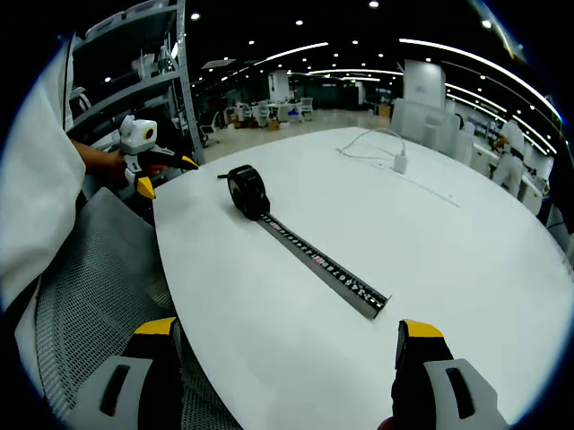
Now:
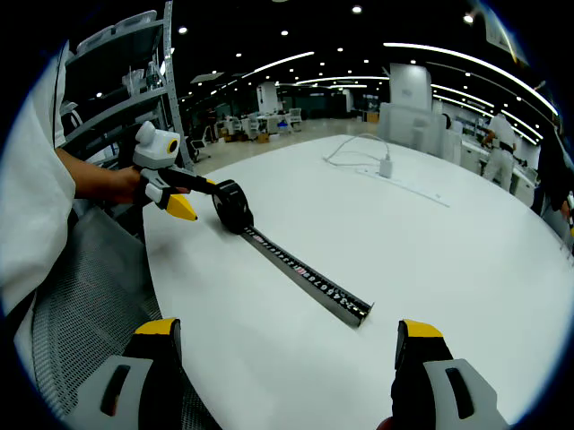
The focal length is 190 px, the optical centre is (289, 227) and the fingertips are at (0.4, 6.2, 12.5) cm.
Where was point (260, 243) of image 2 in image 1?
[277, 230]
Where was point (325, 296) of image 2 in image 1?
[343, 286]
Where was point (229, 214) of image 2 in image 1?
[245, 200]
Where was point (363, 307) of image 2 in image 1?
[380, 299]
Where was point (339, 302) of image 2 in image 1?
[357, 293]
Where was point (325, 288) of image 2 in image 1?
[343, 278]
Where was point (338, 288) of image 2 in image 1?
[356, 279]
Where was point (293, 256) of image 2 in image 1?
[311, 245]
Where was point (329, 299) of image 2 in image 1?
[347, 290]
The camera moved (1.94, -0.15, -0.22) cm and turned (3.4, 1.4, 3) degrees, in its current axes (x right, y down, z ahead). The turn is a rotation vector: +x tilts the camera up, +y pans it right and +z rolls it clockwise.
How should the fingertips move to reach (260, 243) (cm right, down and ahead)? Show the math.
In image 1: (277, 230)
Lens distortion: small
Corrected for the turn = (277, 230) rotated by (-3.4, -1.4, -3) degrees = (273, 242)
Disparity in x = 273 - 260 = 13 px
Pixels from centre = 273 - 289 = -16 px
Depth = (focal length * move right - pixels from centre * move ahead) / disparity = (190 * 1.94 - (-16) * (-0.22)) / 13 = (368.6 - 3.52) / 13 = 365.08 / 13 = 28.1 cm
Right of the camera = (x - centre x) * depth / focal length = (260 - 289) * 28.1 / 190 = -4.3 cm
Down from the camera = (y - centre y) * depth / focal length = (243 - 227) * 28.1 / 190 = 2.4 cm
From the fingertips = (right, down, depth) - fingertips = (-4.3, 2.4, 28.1) - (0.4, 6.2, 12.5) = (-4.7, -3.8, 15.6) cm
Between the fingers? no
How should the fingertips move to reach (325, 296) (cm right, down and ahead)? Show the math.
In image 1: (343, 286)
Lens distortion: too large to triangulate
Depth by eye ~ 20.4 cm
Right of the camera ~ 4.1 cm
Down from the camera ~ 7.8 cm
From the fingertips = (right, down, depth) - fingertips = (4.1, 7.8, 20.4) - (0.4, 6.2, 12.5) = (3.7, 1.6, 7.9) cm
Between the fingers? no
